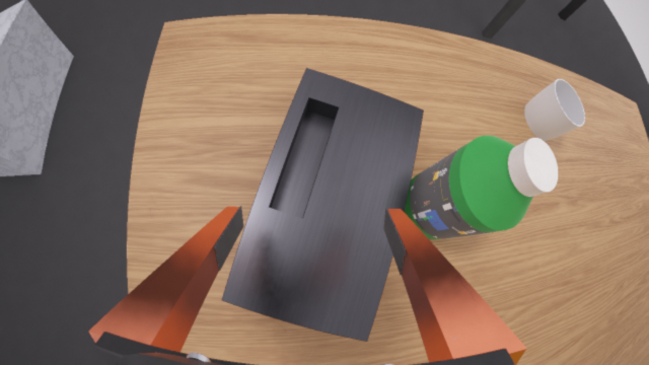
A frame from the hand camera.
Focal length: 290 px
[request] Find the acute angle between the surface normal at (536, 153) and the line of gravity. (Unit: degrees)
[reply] 0
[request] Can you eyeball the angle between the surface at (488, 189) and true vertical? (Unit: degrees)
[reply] 36
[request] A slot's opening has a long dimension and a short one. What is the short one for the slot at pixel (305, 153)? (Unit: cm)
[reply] 2.5
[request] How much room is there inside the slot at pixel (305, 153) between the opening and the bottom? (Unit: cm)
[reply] 2.3
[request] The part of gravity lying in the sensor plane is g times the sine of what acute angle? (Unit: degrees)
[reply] 16
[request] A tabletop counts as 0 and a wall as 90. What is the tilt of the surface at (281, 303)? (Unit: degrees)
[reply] 0
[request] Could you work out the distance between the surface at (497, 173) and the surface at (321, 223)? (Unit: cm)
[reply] 11.7
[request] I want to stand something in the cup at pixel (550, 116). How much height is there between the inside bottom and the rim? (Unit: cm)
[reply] 5.1
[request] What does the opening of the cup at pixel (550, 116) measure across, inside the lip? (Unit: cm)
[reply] 5.9
